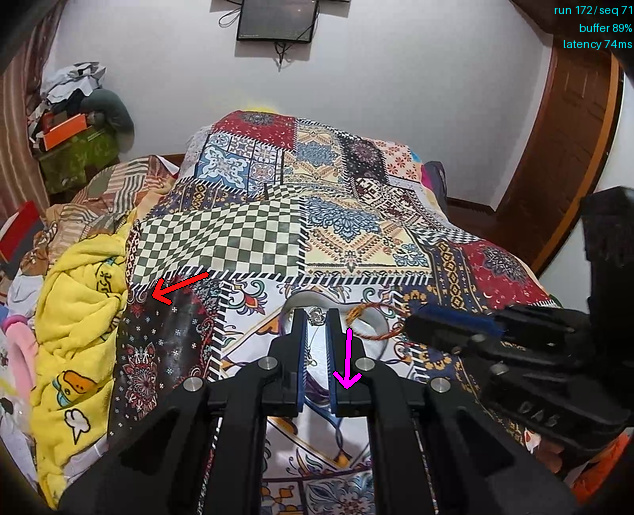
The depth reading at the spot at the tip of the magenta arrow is 7.1 centimetres.
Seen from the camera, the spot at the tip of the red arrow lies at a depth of 23.4 centimetres.
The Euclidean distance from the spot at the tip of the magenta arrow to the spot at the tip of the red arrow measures 25.7 centimetres.
